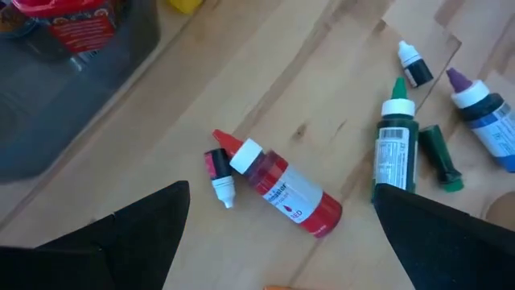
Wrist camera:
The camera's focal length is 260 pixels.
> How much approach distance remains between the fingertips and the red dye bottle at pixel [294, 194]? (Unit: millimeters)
78
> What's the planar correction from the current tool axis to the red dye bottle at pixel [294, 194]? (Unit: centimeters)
1.6 right / 4.6 down
